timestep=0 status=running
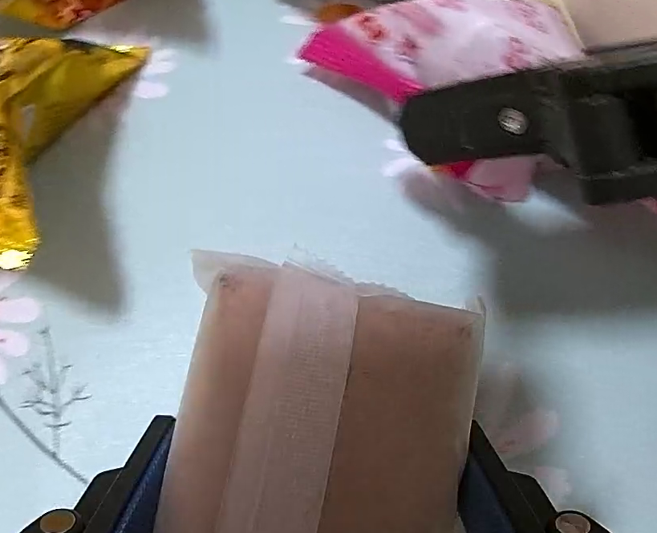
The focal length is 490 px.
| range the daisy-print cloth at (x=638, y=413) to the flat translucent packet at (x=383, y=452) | 109 mm. |
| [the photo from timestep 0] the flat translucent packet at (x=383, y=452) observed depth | 95 mm. |
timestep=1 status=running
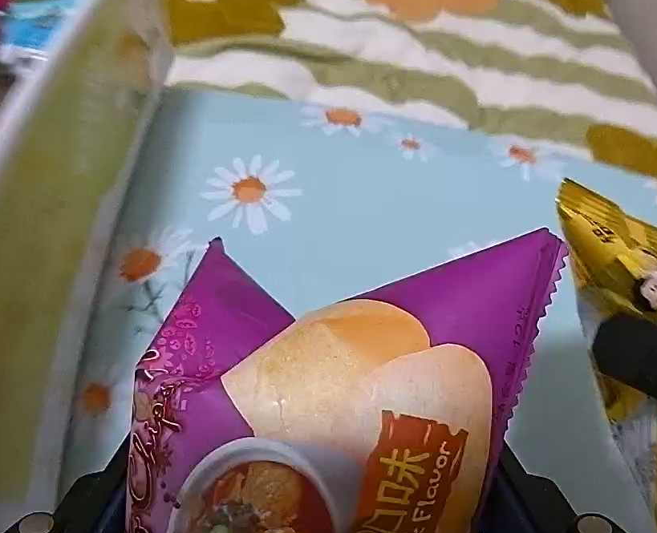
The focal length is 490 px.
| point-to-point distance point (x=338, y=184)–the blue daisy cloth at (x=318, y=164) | 19 mm. |
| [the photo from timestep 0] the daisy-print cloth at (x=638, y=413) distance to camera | 141 mm. |
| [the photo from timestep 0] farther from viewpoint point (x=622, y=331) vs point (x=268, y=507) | Point (x=622, y=331). |
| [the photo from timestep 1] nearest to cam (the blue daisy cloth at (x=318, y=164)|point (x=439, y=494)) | Point (x=439, y=494). |
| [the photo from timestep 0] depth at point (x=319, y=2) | 208 mm. |
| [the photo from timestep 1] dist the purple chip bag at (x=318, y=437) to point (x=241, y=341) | 26 mm. |
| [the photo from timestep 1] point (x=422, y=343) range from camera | 79 mm. |
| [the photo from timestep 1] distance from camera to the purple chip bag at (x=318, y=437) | 71 mm. |
